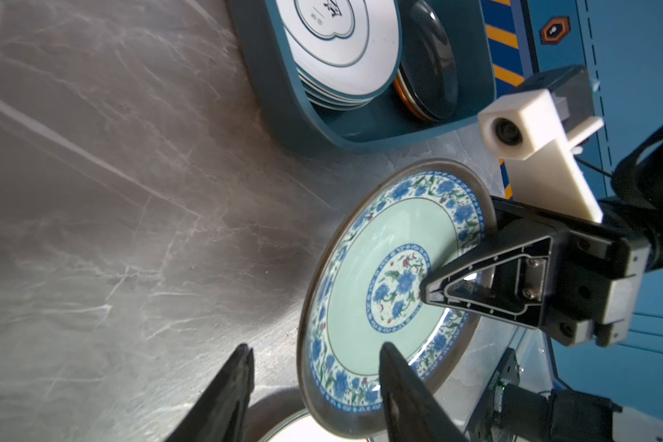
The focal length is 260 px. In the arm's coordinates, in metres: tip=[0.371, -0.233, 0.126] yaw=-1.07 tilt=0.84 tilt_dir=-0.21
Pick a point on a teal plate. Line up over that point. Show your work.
Teal plate: pixel (428, 215)
Going straight down, the gripper lands at: (220, 307)
Offset right in the picture: about 0.088 m
Offset up in the picture: about 0.056 m
Picture right, in the arm's axes = (cos(yaw), sin(yaw)) = (cos(-1.07), sin(-1.07)) = (0.480, -0.877)
Picture up, in the arm's axes = (-sin(yaw), cos(yaw)) = (0.877, 0.480)
Move = offset right * picture right + offset up * picture up = 0.088 * (0.480, -0.877) + 0.056 * (0.877, 0.480) = (0.091, -0.050) m
Goal = tip + move = (0.371, -0.233) + (0.091, -0.050) = (0.462, -0.283) m
Length of the move = sqrt(0.091^2 + (-0.050)^2) = 0.104 m
Lined up before moving (within 0.02 m)? 0.104 >= 0.02, so no
